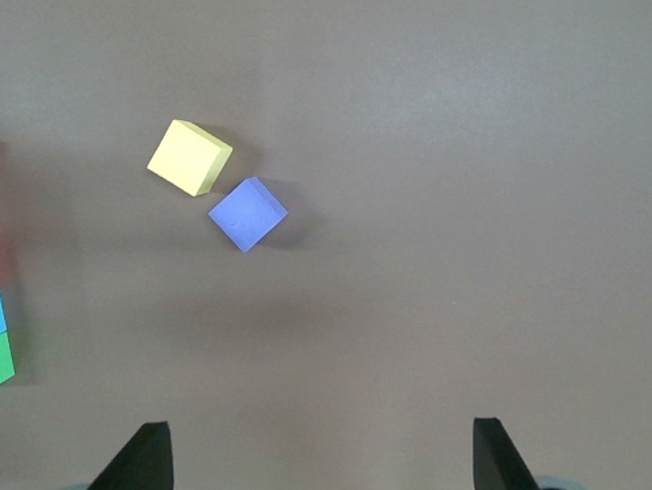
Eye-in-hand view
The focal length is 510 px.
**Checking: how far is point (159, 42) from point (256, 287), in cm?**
31.3 centimetres

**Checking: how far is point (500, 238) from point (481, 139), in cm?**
12.5 centimetres

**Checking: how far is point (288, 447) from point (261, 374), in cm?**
10.9 centimetres

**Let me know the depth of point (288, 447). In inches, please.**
27.2 inches

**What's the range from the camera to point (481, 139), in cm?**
60.4 centimetres

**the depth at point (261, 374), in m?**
0.675 metres

